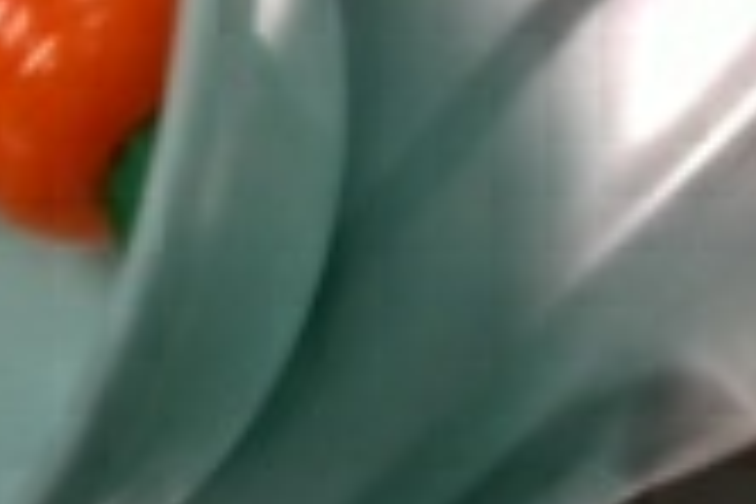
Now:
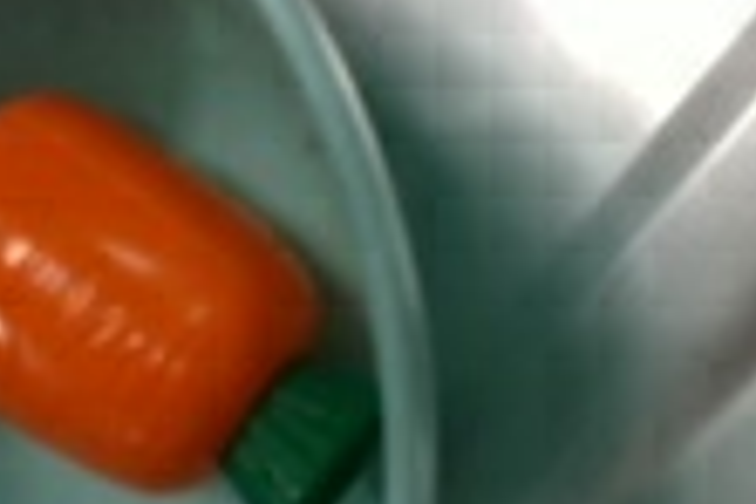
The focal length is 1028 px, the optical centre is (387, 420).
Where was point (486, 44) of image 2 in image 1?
out of view
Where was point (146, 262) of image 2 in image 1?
out of view
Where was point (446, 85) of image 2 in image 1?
out of view
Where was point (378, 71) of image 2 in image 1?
out of view
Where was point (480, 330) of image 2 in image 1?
[412, 134]
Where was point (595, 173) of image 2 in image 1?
out of view
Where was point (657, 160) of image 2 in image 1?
out of view
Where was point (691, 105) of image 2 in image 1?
out of view
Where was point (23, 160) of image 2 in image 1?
out of view
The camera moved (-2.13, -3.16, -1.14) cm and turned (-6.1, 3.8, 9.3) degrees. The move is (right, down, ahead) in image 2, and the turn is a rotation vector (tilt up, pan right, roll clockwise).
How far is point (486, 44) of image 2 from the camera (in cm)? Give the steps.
Same point in image 1: out of view, so can't triangulate
Depth by eye ≈ 11.5 cm
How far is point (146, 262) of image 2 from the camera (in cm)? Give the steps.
Same point in image 1: out of view, so can't triangulate
Depth by eye ≈ 10.4 cm
